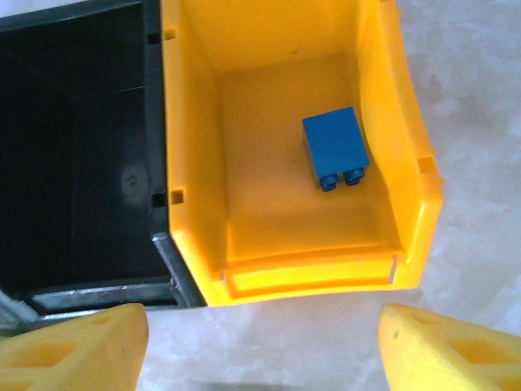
What is the two-direction offset between the gripper axis and the yellow bin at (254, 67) in centimetres? Reply in plain English. To center the yellow bin on the tool axis, the gripper moves 0.4 cm left and 5.7 cm up.
in my own camera frame should I move up or down so I'm pointing straight at the blue lego
Reply in plain English. Going by the hand-eye camera, the hand must shift toward the blue lego up.
how much further does the gripper need to advance to be level with the blue lego
Give it in centimetres. Reply in plain English. The along-axis distance from the fingertips to the blue lego works out to 11.4 cm.
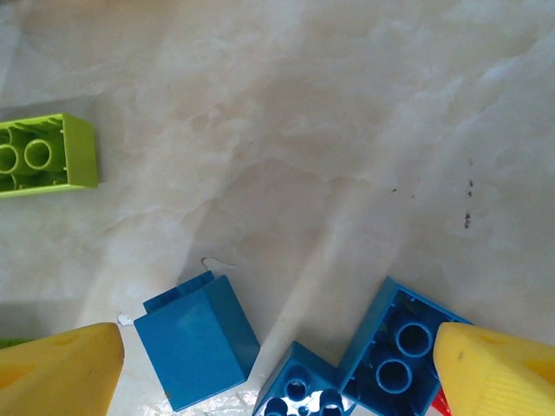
What is the two-direction offset between the gripper axis and the small blue studded plastic brick at (301, 387) in centimetres? Reply in plain English. To center the small blue studded plastic brick at (301, 387) on the tool axis, the gripper moves 0.9 cm right and 5.1 cm down.
in my own camera frame should I move up or down so I'm pointing straight at the blue lego at (201, 344)
Reply in plain English. Going by the hand-eye camera, the hand must shift toward the blue lego at (201, 344) down.
how much further does the gripper need to advance to be level with the blue lego at (201, 344)
Give it in centimetres. Reply in plain English. The along-axis distance from the fingertips to the blue lego at (201, 344) works out to 2.5 cm.
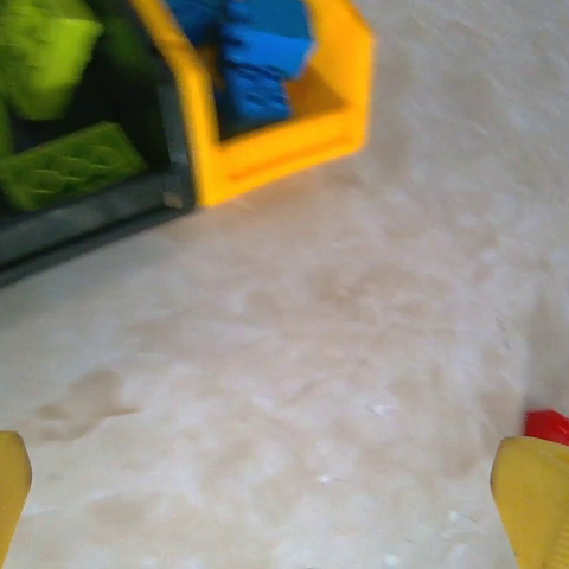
What is the two-direction offset between the gripper axis and the yellow-orange bin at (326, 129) in centimetres? Reply in plain English. To center the yellow-orange bin on the tool axis, the gripper moves 3.9 cm right and 3.6 cm up.
how much further does the gripper need to advance to be level with the red lego
Give it in centimetres. Reply in plain English. The along-axis distance from the fingertips to the red lego works out to 15.3 cm.
